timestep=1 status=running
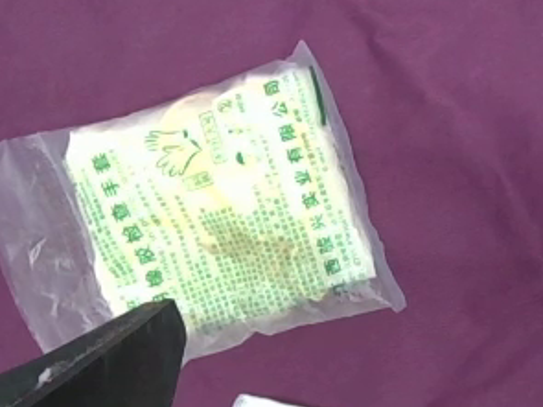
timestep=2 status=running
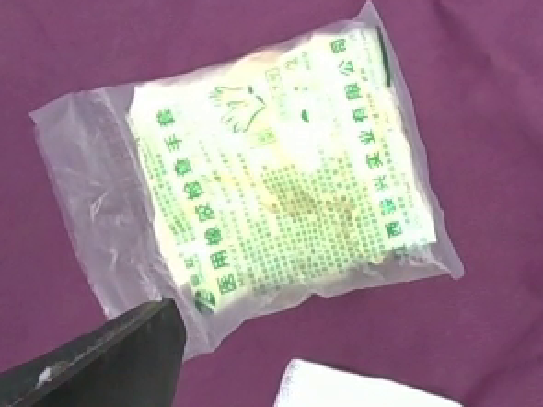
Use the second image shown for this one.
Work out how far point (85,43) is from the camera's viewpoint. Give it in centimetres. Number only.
26.3

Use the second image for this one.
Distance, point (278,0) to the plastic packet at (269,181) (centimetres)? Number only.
6.4

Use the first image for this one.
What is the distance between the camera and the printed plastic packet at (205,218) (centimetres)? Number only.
24.4

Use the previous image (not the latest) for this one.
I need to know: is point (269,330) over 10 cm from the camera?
yes

